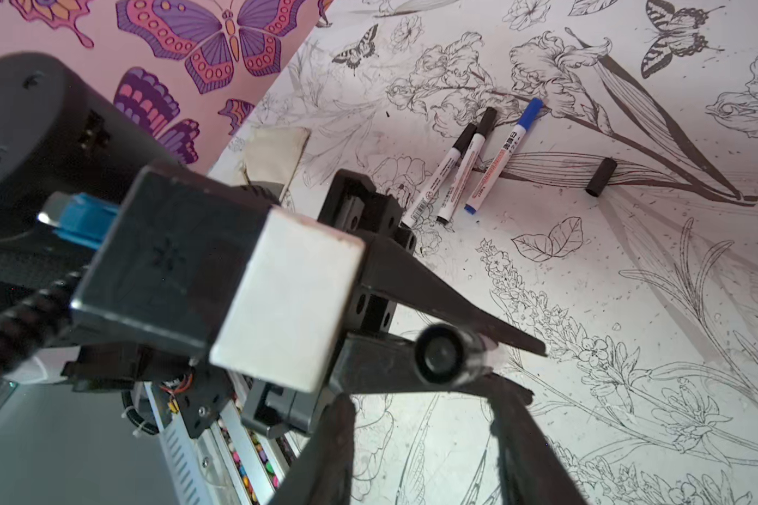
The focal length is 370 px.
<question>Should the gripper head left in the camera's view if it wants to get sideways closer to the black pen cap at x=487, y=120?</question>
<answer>no</answer>
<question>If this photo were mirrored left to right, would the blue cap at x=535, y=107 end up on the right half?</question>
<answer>no</answer>
